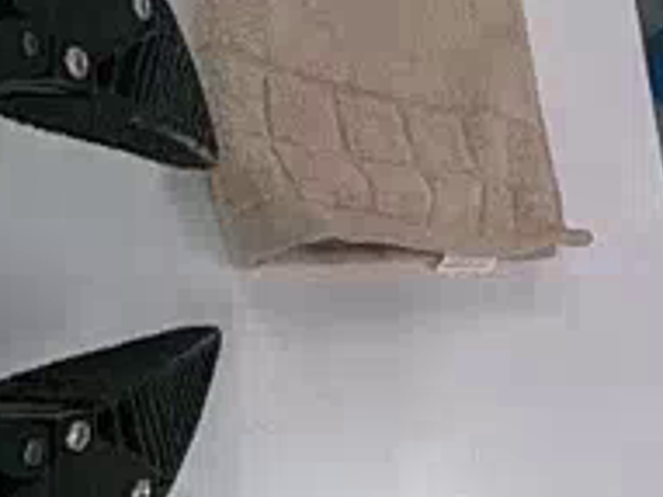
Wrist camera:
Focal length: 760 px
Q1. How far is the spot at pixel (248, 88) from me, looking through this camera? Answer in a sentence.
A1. In camera coordinates, the spot at pixel (248, 88) has a depth of 25.6 centimeters.

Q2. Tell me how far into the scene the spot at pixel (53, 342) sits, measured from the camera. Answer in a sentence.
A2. The spot at pixel (53, 342) lies at roughly 22.3 centimeters from the camera.

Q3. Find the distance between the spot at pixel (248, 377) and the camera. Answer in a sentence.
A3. Looking through the camera, the spot at pixel (248, 377) is about 25.0 centimeters away.

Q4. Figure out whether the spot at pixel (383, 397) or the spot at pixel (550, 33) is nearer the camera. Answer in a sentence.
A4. For the spot at pixel (550, 33) versus the spot at pixel (383, 397), closer to the camera is the spot at pixel (383, 397).

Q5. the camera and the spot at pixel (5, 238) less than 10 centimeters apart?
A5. no

